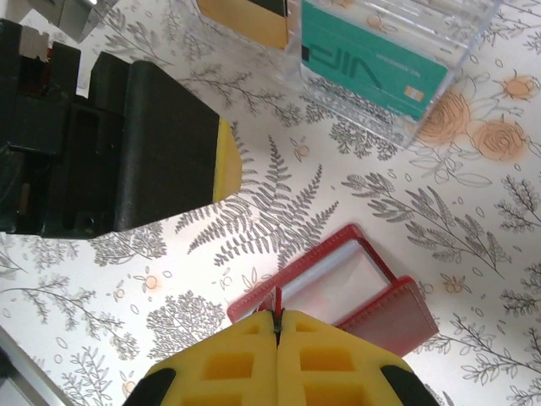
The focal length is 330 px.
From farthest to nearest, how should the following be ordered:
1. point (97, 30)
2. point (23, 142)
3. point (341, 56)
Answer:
point (97, 30) > point (341, 56) > point (23, 142)

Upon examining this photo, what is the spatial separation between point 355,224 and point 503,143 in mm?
107

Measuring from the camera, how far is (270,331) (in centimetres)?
7.7

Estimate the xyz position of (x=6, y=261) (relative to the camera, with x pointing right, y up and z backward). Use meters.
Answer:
(-0.215, -0.048, -0.264)

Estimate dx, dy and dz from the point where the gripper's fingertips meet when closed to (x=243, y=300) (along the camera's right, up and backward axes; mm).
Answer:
(-21, -30, -128)

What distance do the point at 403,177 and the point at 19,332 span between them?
1.000ft

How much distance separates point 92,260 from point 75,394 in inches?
3.73

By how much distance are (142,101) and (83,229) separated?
47 mm

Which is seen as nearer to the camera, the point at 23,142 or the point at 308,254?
the point at 23,142

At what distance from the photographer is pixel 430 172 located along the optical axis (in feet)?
0.70

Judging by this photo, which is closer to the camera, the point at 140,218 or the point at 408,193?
the point at 140,218

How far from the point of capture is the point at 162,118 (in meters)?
0.12

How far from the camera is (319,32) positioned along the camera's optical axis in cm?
20.3

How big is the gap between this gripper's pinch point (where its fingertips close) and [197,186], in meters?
0.06

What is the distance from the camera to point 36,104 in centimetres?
9.1

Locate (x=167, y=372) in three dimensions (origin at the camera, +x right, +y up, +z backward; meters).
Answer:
(-0.019, -0.031, -0.060)

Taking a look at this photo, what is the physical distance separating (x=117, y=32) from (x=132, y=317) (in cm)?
23.7

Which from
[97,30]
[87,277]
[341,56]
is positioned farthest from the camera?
[97,30]

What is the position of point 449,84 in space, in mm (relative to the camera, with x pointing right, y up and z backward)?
(119, 80, -221)

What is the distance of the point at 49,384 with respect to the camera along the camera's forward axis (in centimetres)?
23.8

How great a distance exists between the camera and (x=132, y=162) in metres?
0.11

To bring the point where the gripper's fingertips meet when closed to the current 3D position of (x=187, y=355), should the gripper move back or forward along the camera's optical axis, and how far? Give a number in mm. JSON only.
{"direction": "back", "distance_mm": 27}

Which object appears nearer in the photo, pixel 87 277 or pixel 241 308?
pixel 241 308

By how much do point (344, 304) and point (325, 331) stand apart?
0.463 feet

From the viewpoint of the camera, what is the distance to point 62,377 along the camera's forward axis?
0.24 metres

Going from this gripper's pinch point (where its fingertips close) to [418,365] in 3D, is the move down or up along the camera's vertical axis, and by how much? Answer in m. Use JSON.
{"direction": "down", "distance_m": 0.062}

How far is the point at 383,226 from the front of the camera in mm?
214
